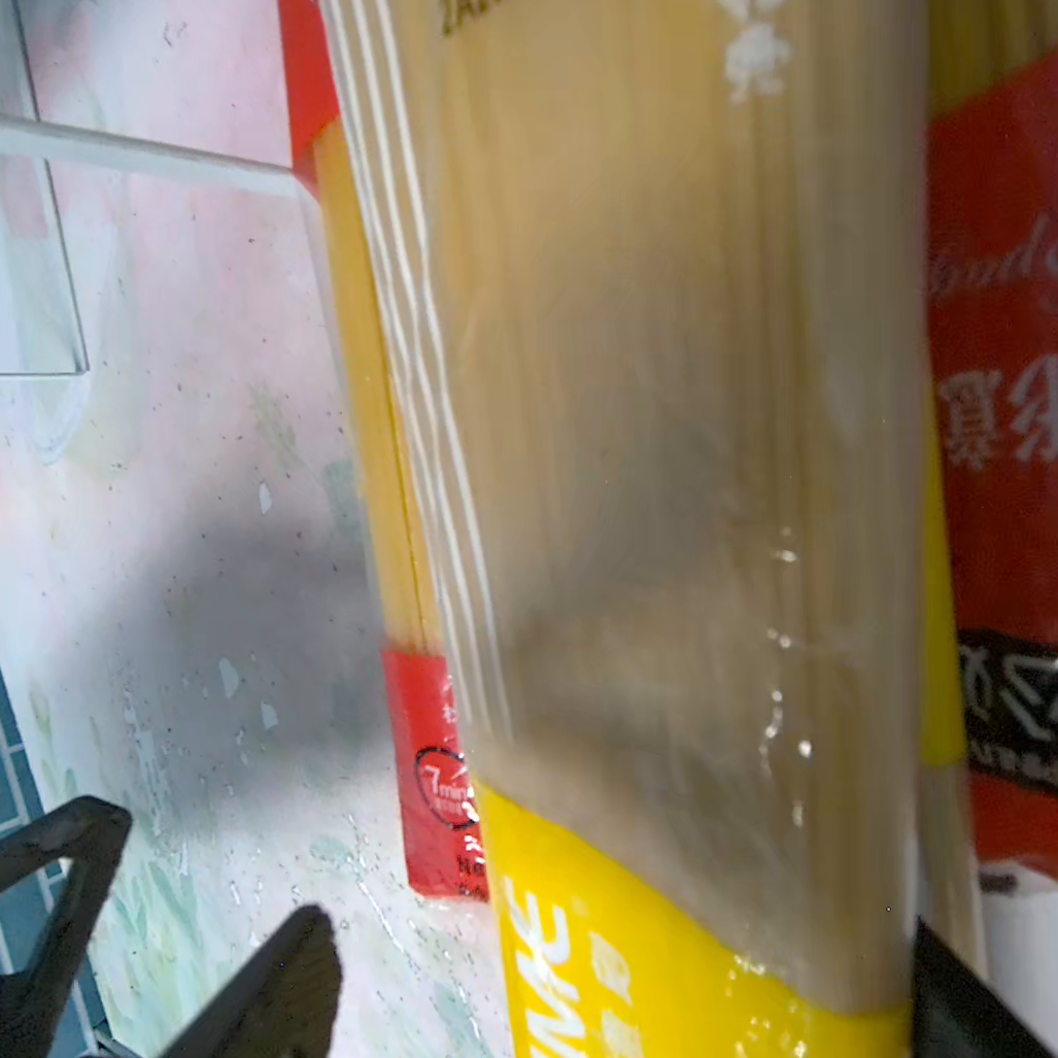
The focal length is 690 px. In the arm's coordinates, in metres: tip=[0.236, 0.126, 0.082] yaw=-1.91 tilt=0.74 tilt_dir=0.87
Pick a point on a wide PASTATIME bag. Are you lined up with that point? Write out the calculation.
Wide PASTATIME bag: at (634, 78)
Going straight down, the gripper lands at: (608, 894)
Error right in the image: about 0.001 m
Error up in the image: about 0.099 m
Image right, in the arm's axes = (cos(yaw), sin(yaw)) = (cos(-1.91), sin(-1.91)) = (-0.333, -0.943)
Image up, in the arm's axes = (-sin(yaw), cos(yaw)) = (0.943, -0.333)
Move = error right * image right + error up * image up = 0.001 * (-0.333, -0.943) + 0.099 * (0.943, -0.333) = (0.093, -0.034) m
Target = tip + move = (0.236, 0.126) + (0.093, -0.034) = (0.329, 0.092) m
Length of the move = sqrt(0.093^2 + (-0.034)^2) = 0.099 m
Lined up (within 0.02 m)? 0.099 >= 0.02, so no
